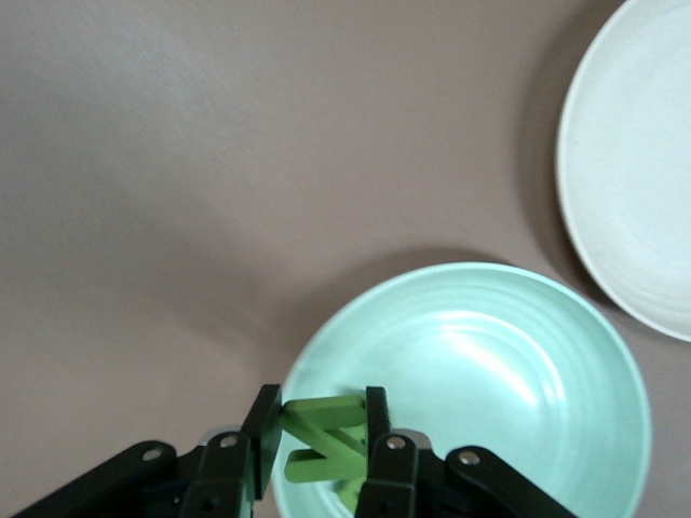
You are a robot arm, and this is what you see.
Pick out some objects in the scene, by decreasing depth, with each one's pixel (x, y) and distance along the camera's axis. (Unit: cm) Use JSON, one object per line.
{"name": "mint green plate", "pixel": [513, 363], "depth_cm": 23.5}
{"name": "white plate", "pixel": [624, 142], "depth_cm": 22.7}

